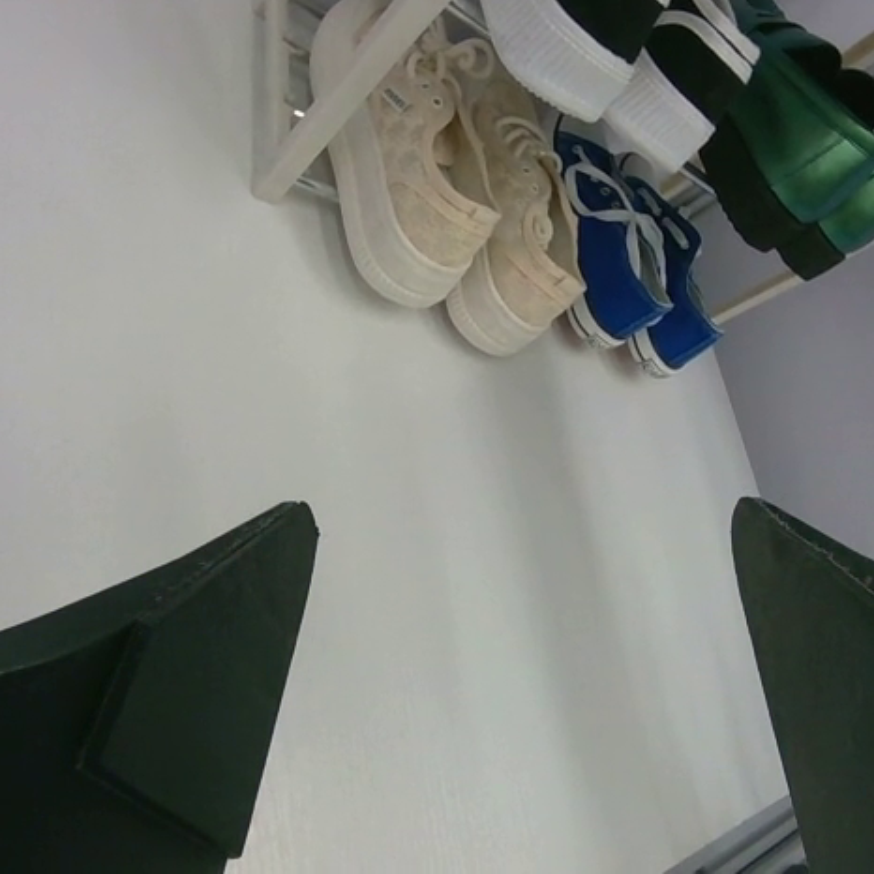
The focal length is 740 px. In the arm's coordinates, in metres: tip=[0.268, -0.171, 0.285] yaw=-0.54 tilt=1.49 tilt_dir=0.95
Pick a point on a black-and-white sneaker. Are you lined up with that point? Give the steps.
Black-and-white sneaker: at (571, 34)
Where the gripper would land if lowered straight down: (100, 719)
Offset right in the picture ≈ 0.055 m
Offset up in the picture ≈ 0.287 m
Picture right, in the arm's axes = (cos(yaw), sin(yaw)) = (cos(-0.54), sin(-0.54)) = (0.858, -0.514)
Picture up, in the arm's axes = (-sin(yaw), cos(yaw)) = (0.514, 0.858)
Move = offset right · picture right + offset up · picture up = 0.055 · (0.858, -0.514) + 0.287 · (0.514, 0.858) = (0.195, 0.218) m
Target = tip + move = (0.268, -0.171) + (0.195, 0.218) = (0.463, 0.047) m
Length of the move = √(0.195² + 0.218²) = 0.292 m
Lined up (within 0.02 m)? 0.292 ≥ 0.02, so no
